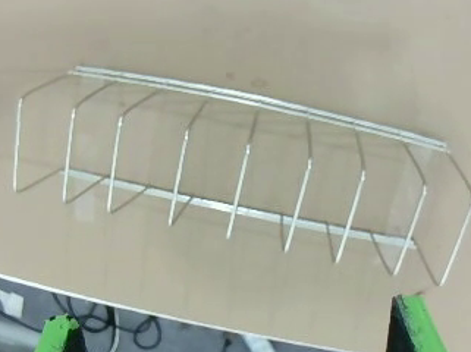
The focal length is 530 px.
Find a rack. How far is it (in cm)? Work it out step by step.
Pixel: (289, 141)
Opposite edges: (227, 238), (259, 95)
Apparent size = sqrt((259 - 227)^2 + (238 - 95)^2) = 147 px
Real size: about 11.7 cm
Depth = focal length * real size / apparent size = 530 * 11.7 / 147 = 42.2 cm
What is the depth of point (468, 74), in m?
0.378
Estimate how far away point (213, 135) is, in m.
0.416
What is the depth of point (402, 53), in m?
0.380
